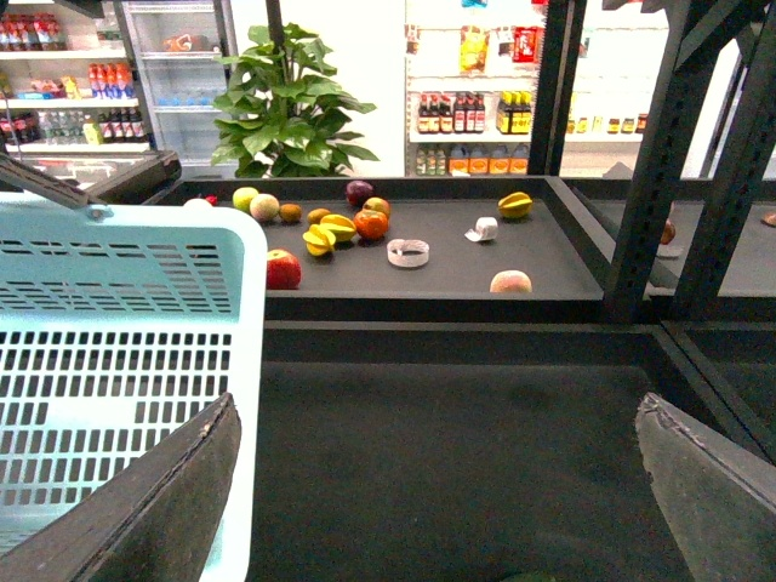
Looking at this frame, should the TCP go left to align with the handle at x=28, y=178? Yes
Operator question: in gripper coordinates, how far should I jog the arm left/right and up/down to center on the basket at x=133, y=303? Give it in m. Shift 0.26 m to the left and 0.17 m down.
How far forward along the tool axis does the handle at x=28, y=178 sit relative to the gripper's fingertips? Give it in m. Roughly 0.23 m ahead of the tips.
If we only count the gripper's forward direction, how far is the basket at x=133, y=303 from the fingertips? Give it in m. About 0.32 m, forward only.
